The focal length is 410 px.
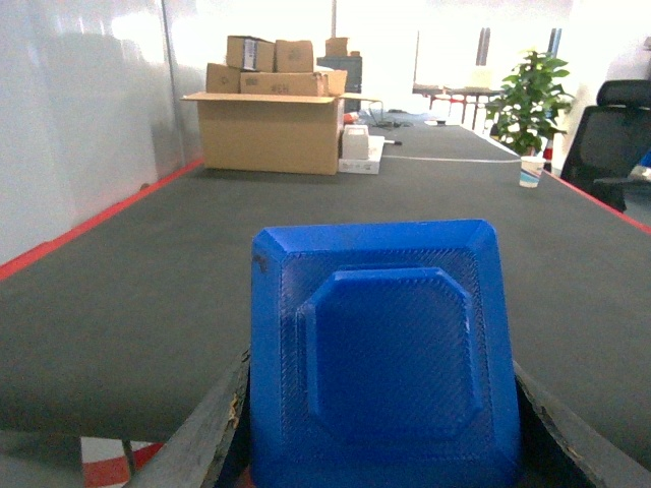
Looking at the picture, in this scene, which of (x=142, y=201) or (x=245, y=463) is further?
(x=142, y=201)

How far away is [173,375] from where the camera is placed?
0.49 m

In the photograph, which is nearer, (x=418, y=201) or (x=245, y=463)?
(x=245, y=463)

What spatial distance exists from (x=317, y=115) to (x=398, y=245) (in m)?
1.29

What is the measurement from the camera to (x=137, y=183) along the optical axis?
116.7cm

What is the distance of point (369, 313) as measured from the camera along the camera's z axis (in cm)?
6.8

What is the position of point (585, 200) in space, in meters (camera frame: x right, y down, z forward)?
(0.713, -0.154, 1.180)

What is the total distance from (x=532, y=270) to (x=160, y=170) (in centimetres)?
109.0

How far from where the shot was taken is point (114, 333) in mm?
563

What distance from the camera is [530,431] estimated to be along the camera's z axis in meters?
0.07

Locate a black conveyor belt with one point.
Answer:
[132,305]

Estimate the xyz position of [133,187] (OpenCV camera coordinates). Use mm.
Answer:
(-566, -187, 1145)

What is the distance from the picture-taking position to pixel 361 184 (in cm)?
128.5

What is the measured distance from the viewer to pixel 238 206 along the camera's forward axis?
1058 mm

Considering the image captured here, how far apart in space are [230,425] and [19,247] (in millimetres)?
950

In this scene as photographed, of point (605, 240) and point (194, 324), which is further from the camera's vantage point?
point (605, 240)

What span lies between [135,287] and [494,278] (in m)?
0.71

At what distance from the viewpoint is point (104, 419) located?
46.0 cm
